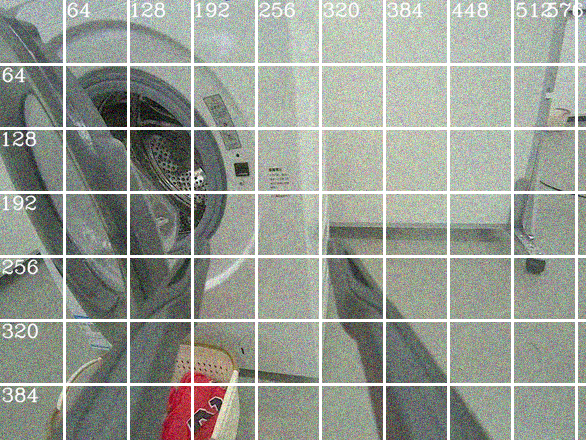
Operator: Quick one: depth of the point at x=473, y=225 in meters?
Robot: 1.146 m
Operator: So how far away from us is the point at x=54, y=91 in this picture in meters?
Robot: 0.230 m
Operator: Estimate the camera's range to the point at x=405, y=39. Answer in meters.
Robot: 0.932 m
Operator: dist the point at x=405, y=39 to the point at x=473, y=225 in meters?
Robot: 0.664 m
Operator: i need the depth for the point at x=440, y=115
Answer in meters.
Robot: 1.003 m
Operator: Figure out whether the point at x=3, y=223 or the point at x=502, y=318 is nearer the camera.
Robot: The point at x=502, y=318
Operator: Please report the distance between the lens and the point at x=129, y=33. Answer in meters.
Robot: 0.410 m
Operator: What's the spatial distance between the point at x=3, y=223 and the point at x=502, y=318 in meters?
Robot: 1.613 m
